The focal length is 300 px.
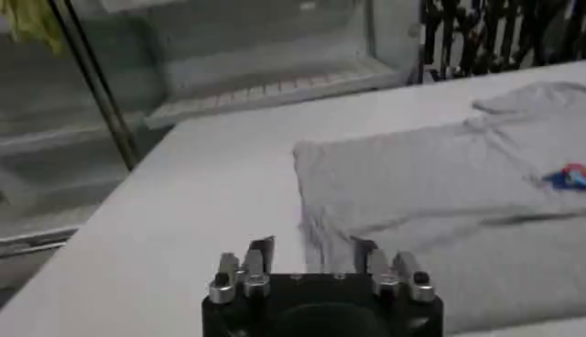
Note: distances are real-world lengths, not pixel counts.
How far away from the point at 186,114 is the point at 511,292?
3.330ft

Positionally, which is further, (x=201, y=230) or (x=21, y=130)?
(x=21, y=130)

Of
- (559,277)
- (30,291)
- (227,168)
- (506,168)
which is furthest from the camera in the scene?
(227,168)

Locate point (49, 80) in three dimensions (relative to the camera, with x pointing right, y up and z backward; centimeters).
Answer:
(-83.2, 31.5, -102.2)

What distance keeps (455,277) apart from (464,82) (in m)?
0.556

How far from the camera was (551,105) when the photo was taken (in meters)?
0.501

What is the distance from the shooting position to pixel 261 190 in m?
0.416

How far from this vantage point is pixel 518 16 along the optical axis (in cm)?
115.5

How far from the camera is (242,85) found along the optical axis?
3.969ft

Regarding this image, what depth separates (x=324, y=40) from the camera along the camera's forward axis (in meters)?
1.315

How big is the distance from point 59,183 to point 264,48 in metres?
0.965

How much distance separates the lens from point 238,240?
33.4cm

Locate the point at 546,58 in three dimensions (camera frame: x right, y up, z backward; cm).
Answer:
(111.2, 50.4, -132.2)

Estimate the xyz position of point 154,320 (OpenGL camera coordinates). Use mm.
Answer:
(-121, -128, -259)

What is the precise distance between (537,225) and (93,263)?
18.18 inches

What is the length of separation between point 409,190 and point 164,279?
287 millimetres

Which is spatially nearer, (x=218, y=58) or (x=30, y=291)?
(x=30, y=291)

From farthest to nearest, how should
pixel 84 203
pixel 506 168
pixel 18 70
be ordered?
pixel 84 203, pixel 18 70, pixel 506 168

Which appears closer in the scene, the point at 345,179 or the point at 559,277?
the point at 559,277

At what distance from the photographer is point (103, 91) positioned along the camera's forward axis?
0.877m

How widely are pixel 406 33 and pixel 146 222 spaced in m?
1.344

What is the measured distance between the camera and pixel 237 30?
1263mm

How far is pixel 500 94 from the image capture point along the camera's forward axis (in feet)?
1.903
